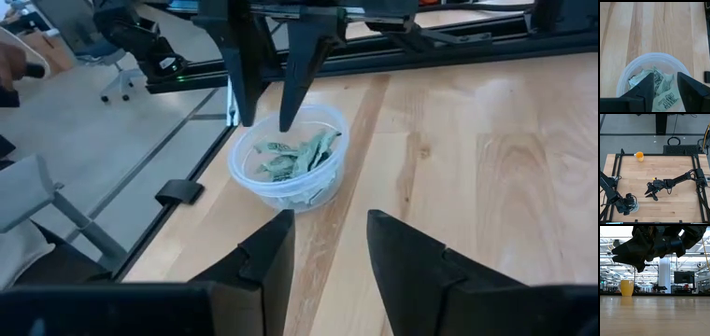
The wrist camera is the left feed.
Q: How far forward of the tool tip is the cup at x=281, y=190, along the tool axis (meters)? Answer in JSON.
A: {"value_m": 0.113}
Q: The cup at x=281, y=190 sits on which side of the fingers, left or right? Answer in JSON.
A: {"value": "left"}
